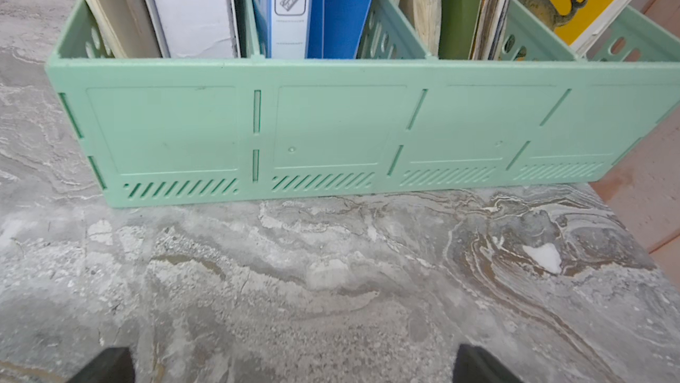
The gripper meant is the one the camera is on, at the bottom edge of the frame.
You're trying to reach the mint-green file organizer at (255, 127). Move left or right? Left.
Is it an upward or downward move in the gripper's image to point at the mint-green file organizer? Up.
